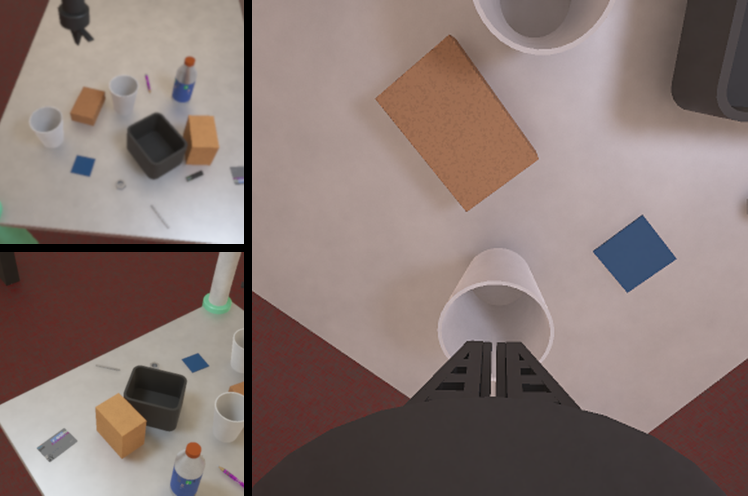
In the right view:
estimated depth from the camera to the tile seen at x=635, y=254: 17 inches
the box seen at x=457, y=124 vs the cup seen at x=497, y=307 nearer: the box
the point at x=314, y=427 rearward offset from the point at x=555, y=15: 49 inches
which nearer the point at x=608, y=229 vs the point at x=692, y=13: the point at x=692, y=13
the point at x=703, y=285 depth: 17 inches
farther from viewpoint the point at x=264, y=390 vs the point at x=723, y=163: the point at x=264, y=390
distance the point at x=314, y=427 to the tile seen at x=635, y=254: 61 inches
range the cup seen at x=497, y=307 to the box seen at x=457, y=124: 7 inches
